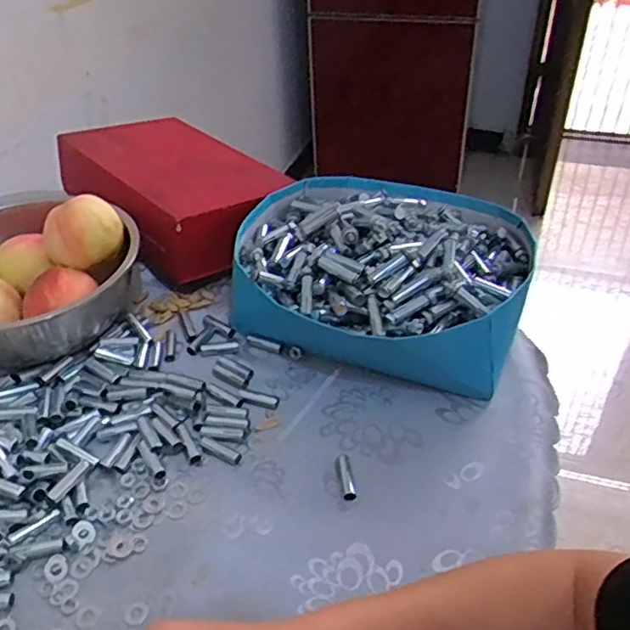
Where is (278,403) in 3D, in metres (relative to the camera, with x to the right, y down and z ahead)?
(-0.035, 0.083, 0.588)

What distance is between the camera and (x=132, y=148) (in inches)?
32.42

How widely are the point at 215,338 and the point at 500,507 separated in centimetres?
33.0

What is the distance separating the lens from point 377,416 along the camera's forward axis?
0.58m

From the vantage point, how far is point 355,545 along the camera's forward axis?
1.570 ft

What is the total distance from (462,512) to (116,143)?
639 mm

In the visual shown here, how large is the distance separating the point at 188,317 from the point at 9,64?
0.70 metres

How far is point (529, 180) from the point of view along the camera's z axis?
263.6 cm

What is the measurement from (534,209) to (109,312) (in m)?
2.47

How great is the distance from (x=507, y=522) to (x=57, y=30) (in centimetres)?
113.8

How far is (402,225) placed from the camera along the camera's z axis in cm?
62.3

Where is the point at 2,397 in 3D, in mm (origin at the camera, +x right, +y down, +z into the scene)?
(-289, 77, 579)

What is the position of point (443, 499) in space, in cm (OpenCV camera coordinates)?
(10.5, 15.0, 50.8)

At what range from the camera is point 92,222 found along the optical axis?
64.4cm

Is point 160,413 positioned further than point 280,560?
Yes

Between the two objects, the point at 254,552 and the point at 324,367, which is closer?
the point at 254,552

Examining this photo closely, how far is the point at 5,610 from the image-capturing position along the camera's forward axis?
446 mm

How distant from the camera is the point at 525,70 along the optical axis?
7.526 ft

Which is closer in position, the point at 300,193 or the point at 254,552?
the point at 254,552

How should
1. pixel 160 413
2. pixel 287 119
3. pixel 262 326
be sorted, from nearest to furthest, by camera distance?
pixel 160 413 → pixel 262 326 → pixel 287 119

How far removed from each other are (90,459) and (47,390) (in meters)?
0.10

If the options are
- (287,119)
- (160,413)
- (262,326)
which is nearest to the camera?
(160,413)

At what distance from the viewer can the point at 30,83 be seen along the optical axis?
1124mm
